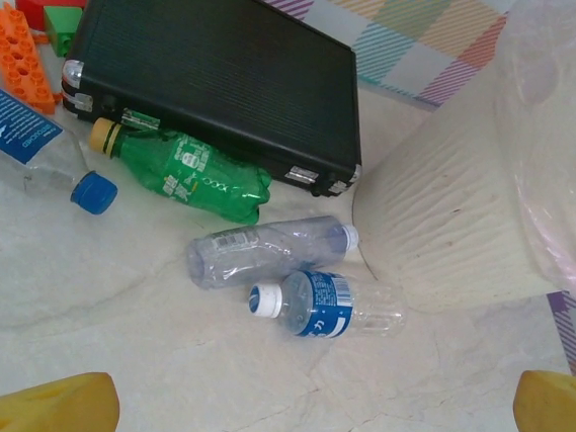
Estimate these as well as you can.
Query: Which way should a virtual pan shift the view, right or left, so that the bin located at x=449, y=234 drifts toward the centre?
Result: Right
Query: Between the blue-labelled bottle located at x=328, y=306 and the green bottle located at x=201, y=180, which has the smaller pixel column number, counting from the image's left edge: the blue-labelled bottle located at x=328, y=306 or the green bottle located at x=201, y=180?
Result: The green bottle
